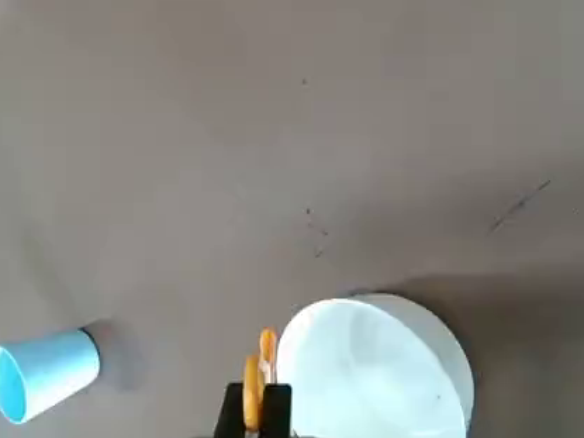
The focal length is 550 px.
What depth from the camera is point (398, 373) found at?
0.331m

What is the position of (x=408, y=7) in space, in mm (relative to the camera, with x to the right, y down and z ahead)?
(62, -111, 286)

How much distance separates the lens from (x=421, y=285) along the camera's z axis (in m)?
0.316

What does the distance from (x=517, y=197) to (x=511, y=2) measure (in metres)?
0.094

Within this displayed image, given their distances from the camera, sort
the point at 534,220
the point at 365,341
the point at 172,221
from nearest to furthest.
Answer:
1. the point at 534,220
2. the point at 365,341
3. the point at 172,221

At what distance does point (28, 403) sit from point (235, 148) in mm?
311

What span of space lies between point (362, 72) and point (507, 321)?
0.520 feet

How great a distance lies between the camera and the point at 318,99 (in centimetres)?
33.3

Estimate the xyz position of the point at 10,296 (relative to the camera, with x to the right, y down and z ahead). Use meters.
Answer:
(-0.341, 0.094, 0.659)

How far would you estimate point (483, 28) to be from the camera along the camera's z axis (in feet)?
0.870

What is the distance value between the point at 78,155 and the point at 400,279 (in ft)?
1.095

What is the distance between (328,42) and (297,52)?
2.3 centimetres

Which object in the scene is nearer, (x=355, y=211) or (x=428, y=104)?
(x=428, y=104)

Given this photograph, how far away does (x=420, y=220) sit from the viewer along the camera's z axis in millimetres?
308

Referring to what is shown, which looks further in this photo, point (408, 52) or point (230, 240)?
point (230, 240)

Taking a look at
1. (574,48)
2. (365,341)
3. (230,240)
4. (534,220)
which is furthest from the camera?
(230,240)

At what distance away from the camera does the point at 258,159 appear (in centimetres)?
37.2

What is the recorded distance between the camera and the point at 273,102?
0.353m

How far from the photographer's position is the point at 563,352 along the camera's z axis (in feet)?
0.900

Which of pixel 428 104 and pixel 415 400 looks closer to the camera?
pixel 428 104

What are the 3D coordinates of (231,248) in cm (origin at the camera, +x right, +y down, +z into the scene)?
(-4.5, 2.2, 40.6)

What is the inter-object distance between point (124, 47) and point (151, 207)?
0.131 metres

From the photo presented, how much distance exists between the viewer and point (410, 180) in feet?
1.007
